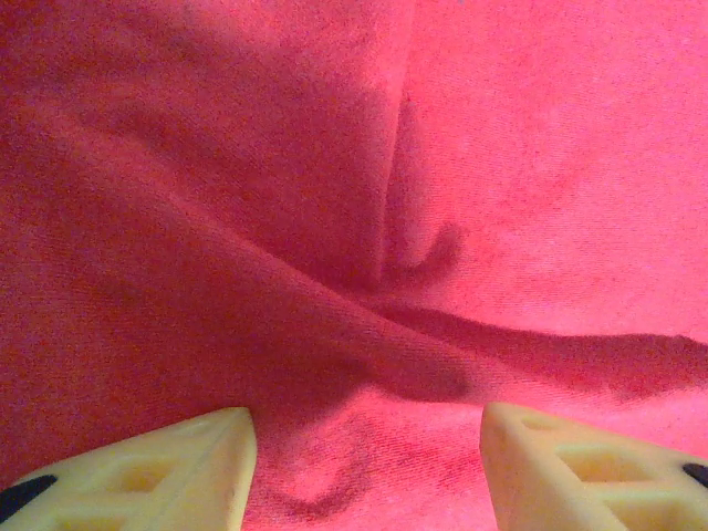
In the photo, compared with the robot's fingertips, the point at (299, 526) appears lower.
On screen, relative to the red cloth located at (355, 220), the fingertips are lower.
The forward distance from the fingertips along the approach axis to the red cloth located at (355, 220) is 2.3 centimeters.
